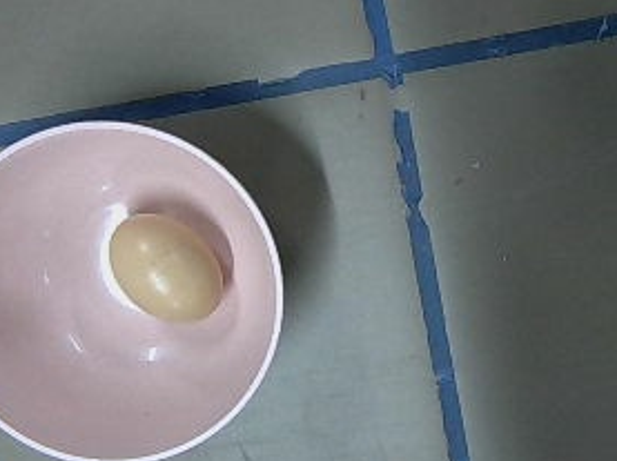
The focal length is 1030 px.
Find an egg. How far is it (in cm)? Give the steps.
Pixel: (165, 266)
Edges: (120, 224), (209, 312)
Apparent size = sqrt((209 - 120)^2 + (312 - 224)^2) = 125 px
True size ≈ 5.7 cm
Depth = focal length * true size / apparent size = 1030 * 5.7 / 125 = 47.0 cm
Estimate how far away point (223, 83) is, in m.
0.494
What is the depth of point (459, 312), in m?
0.506
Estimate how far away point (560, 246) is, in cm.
50.1
